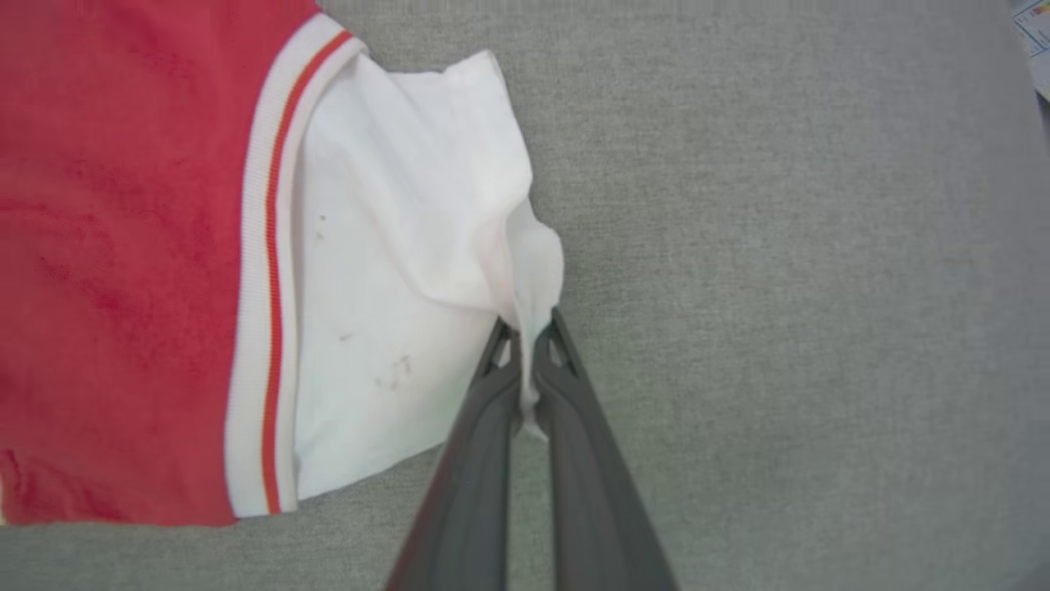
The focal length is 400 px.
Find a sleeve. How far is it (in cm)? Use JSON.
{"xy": [393, 270], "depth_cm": 12.5}
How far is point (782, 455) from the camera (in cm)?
14.1
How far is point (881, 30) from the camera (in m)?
0.153
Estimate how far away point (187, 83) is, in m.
0.120
